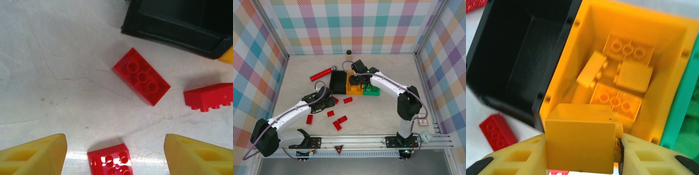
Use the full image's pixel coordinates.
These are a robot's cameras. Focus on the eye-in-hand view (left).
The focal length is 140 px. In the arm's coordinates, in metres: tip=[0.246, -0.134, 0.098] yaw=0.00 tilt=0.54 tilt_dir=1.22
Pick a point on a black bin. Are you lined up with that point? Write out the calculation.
Black bin: at (174, 22)
Spot straight below the gripper: (101, 120)
Offset right in the image ≈ 0.069 m
Offset up in the image ≈ 0.103 m
Image right, in the arm's axes = (cos(yaw), sin(yaw)) = (cos(0.00), sin(0.00)) = (1.000, 0.000)
Image up, in the arm's axes = (-sin(yaw), cos(yaw)) = (0.000, 1.000)
Move = offset right * image right + offset up * image up = 0.069 * (1.000, 0.000) + 0.103 * (0.000, 1.000) = (0.069, 0.103) m
Goal = tip + move = (0.246, -0.134) + (0.069, 0.103) = (0.315, -0.031) m
Length of the move = sqrt(0.069^2 + 0.103^2) = 0.124 m
Lined up (within 0.02 m)? 0.124 >= 0.02, so no
